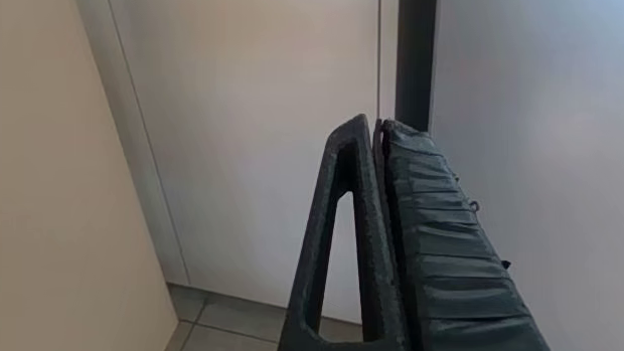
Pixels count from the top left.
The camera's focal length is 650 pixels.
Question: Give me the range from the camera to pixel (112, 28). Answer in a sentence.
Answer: The distance between the camera and pixel (112, 28) comes out to 74.4 cm.

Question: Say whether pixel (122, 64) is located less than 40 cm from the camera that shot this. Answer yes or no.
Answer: No.

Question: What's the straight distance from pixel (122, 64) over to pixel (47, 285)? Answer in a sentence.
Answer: Pixel (122, 64) and pixel (47, 285) are 26.7 cm apart.

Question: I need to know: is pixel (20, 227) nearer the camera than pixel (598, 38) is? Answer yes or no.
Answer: No.

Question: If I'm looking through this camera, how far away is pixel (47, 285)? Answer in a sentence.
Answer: The distance between the camera and pixel (47, 285) comes out to 70.9 cm.

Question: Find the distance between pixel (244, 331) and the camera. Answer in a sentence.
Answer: From the viewpoint of this photo, pixel (244, 331) is 110.5 cm away.

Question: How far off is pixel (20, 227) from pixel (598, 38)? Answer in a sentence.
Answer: Going straight from pixel (598, 38) to pixel (20, 227) covers 55.9 cm.

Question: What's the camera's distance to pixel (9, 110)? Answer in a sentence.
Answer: From the viewpoint of this photo, pixel (9, 110) is 60.9 cm away.

